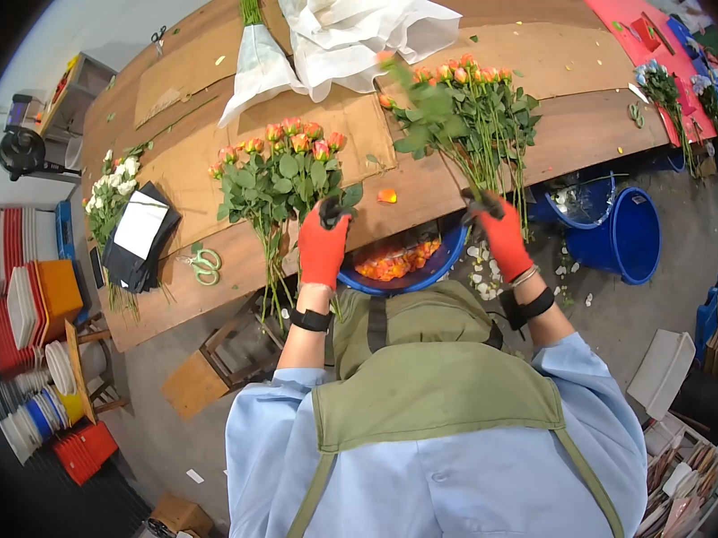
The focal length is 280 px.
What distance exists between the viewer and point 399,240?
95.7 cm

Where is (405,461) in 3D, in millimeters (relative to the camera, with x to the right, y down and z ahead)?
(38, 170, 197)

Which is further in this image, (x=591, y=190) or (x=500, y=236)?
(x=591, y=190)

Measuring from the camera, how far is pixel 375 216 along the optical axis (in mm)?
614

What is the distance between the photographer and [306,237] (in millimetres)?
419

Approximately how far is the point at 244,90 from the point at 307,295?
0.486m

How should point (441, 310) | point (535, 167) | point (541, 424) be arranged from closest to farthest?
point (541, 424) → point (441, 310) → point (535, 167)

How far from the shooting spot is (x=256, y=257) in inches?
24.81

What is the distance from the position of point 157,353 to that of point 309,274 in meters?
2.248

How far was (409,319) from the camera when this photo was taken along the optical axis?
16.71 inches

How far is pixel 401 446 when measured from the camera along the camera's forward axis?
21.4 cm

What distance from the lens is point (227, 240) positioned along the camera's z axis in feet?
2.095

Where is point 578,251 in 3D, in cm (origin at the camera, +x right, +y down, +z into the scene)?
(120.9, -10.4, 116.6)

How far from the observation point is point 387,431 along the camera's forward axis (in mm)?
232

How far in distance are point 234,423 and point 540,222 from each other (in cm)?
159.2

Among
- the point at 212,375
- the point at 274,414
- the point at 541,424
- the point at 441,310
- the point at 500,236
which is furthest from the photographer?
the point at 212,375

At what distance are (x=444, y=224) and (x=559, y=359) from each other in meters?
0.707

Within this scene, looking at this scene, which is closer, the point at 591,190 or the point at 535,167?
the point at 535,167

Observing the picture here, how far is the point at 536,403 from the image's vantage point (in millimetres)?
212

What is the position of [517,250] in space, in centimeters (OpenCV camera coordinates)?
(24.1, -2.9, 37.0)

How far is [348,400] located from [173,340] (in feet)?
6.293

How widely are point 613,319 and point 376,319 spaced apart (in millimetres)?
1846

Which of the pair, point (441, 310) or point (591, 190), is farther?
point (591, 190)
